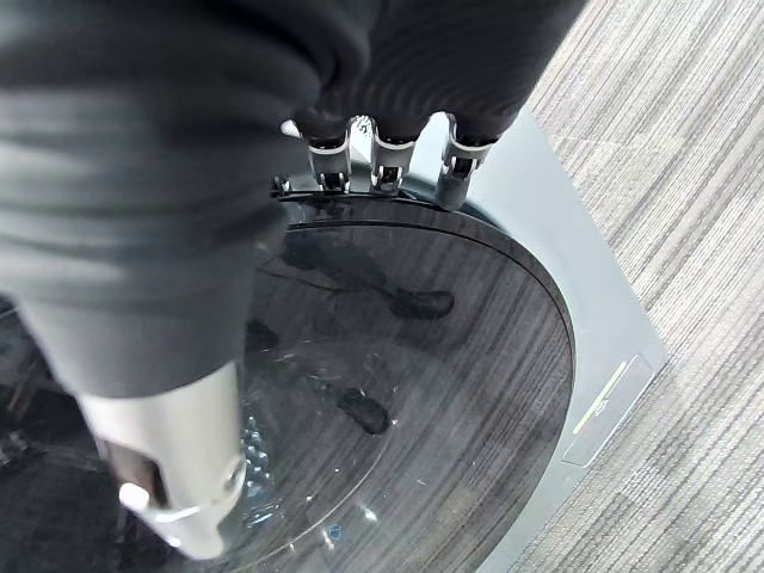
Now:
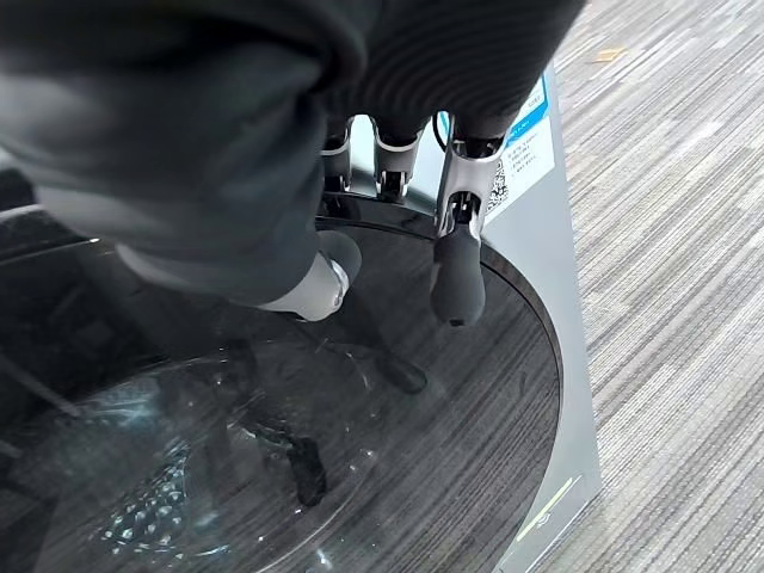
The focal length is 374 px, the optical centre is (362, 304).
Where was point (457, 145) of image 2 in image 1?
on the gripper
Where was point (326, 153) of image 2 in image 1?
on the gripper
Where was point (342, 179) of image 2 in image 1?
on the gripper
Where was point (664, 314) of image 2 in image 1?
[728, 135]
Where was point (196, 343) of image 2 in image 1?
hidden
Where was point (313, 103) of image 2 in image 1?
on the gripper
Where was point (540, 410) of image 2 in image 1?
[537, 331]
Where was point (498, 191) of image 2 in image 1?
hidden
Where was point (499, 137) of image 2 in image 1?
on the gripper
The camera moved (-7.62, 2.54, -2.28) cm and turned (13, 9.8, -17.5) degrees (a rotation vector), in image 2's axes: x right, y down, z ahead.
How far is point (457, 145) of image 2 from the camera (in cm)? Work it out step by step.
Same point in image 1: it moves with the camera, so can't triangulate
Depth by eye ≈ 10.3 cm
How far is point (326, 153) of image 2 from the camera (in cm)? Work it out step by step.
Same point in image 1: it moves with the camera, so can't triangulate
Depth by eye ≈ 13.1 cm
